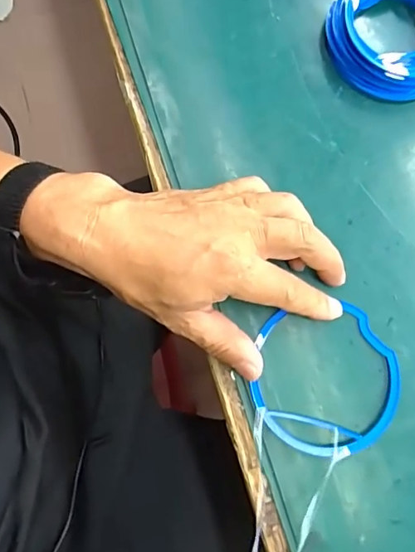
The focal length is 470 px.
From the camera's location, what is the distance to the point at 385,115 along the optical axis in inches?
13.08

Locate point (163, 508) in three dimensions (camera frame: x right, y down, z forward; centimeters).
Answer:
(-4.8, 25.1, 54.6)

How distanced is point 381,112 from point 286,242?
0.472 ft

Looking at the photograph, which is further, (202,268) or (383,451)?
(383,451)

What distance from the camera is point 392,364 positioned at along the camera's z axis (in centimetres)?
30.6

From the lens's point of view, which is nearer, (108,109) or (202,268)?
(202,268)

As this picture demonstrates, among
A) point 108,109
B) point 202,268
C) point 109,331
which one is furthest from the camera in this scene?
point 108,109

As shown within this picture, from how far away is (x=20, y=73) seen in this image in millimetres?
1004

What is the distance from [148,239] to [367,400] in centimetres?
17.1

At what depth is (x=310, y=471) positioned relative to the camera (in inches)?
11.89

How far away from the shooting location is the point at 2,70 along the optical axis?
40.27 inches

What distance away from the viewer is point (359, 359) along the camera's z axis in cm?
30.8

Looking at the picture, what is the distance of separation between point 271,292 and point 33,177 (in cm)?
15.9

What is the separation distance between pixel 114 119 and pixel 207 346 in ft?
2.66

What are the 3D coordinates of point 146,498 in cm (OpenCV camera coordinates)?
(-6.6, 24.2, 55.0)

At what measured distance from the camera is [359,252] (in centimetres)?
31.9

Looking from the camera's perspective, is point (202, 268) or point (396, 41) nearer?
point (202, 268)

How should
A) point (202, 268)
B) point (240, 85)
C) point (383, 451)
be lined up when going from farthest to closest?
1. point (240, 85)
2. point (383, 451)
3. point (202, 268)

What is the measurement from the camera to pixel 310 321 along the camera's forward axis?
0.31 m

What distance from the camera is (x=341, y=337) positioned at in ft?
1.02

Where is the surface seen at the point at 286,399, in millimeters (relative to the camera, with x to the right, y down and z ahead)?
(50, 76, 302)

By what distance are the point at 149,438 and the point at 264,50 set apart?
1.469ft

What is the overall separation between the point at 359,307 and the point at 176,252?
0.438 ft
